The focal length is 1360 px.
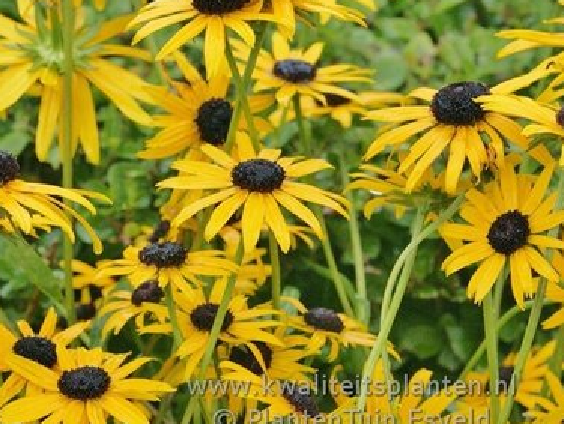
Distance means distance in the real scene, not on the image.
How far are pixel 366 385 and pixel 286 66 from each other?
0.80m

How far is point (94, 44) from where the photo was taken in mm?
2385

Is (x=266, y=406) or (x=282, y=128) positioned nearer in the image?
(x=266, y=406)

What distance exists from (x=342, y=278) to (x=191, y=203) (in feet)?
1.56

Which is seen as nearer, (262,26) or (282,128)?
(262,26)

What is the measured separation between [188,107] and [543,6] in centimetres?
122

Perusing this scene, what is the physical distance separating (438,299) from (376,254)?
0.18 meters

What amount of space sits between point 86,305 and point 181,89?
1.55ft

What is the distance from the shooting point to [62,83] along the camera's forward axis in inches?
90.3

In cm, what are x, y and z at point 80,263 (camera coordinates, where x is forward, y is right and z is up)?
(248, -36, -9)

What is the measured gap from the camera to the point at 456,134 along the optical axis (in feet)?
6.17

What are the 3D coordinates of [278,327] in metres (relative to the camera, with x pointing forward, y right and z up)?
(2.19, 0.00, -0.19)

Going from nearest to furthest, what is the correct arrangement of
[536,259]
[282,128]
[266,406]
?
[536,259] → [266,406] → [282,128]

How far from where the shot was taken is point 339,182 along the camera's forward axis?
280 cm

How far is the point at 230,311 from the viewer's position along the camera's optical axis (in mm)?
2109

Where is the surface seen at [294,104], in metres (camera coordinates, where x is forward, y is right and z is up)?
(2.48, 0.02, 0.20)

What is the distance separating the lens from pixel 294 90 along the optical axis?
2.38 meters

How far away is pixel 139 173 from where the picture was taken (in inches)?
107

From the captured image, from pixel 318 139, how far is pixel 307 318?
0.64 metres

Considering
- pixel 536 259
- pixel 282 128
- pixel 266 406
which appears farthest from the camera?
pixel 282 128

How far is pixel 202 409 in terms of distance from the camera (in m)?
2.02

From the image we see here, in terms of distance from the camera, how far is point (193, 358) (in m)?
2.01

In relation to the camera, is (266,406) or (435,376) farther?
(435,376)
